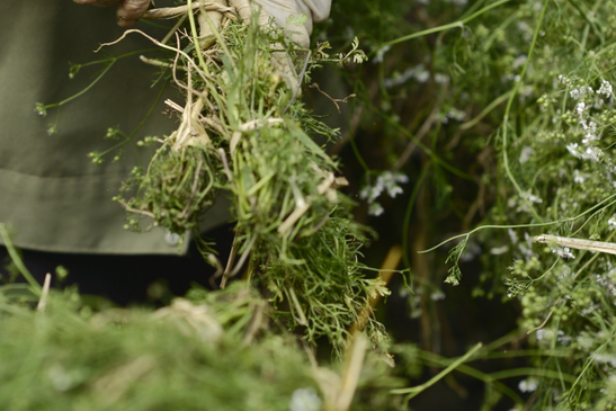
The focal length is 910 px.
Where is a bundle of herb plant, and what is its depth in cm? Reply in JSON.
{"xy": [257, 176], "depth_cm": 48.2}
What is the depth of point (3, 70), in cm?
67.8
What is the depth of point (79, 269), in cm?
75.2
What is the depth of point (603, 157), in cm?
60.0
